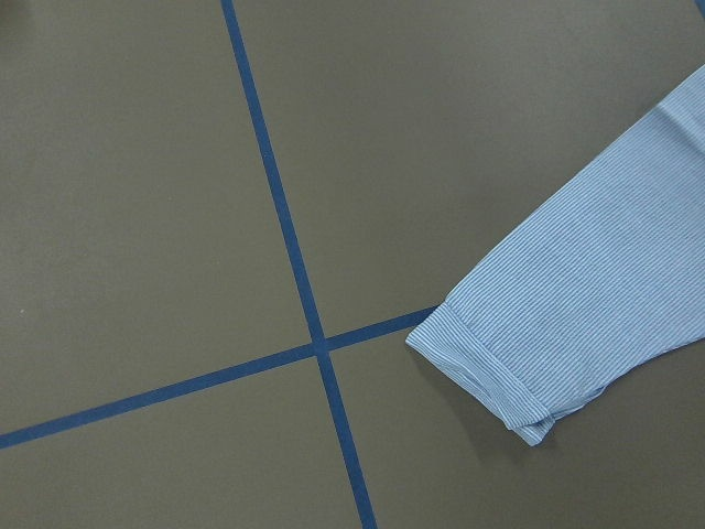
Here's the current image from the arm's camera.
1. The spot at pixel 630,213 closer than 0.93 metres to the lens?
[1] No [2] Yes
[2]
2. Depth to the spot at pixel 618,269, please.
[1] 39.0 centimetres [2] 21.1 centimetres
[1]
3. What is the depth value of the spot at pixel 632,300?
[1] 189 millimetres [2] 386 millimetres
[2]
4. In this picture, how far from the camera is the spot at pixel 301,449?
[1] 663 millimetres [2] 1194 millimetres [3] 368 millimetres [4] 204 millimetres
[3]
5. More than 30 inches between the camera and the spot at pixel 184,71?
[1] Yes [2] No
[2]
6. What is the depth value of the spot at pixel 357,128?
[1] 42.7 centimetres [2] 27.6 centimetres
[1]
